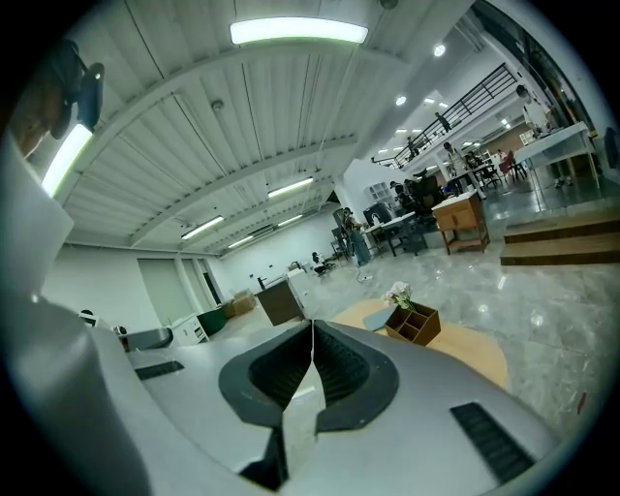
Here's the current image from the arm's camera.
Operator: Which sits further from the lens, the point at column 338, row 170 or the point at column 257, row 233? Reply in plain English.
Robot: the point at column 257, row 233
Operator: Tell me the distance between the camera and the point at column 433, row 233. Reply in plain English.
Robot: The point at column 433, row 233 sits about 2.24 m away.
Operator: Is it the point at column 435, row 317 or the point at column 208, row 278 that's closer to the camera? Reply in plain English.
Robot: The point at column 435, row 317, by the look of it.
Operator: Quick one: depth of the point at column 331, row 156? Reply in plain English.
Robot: 3.33 m or so.
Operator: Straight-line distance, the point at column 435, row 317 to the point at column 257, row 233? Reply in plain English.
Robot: Best guess: 5.21 m.
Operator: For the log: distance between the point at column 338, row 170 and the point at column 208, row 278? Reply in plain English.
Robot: roughly 5.92 m
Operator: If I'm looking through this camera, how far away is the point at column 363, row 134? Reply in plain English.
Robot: Roughly 2.51 m.
